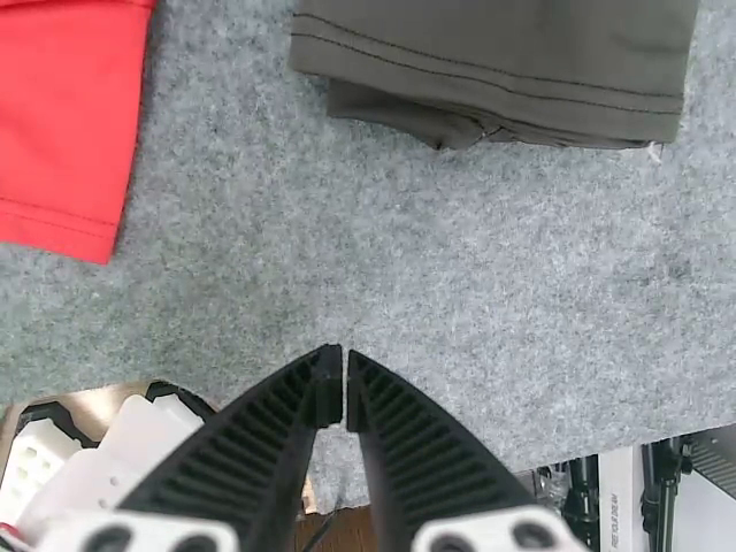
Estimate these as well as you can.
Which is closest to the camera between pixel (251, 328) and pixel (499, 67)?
pixel (499, 67)
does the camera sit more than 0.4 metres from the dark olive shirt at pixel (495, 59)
Nope
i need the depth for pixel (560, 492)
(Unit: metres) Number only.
1.197
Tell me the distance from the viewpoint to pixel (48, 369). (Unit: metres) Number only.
0.230
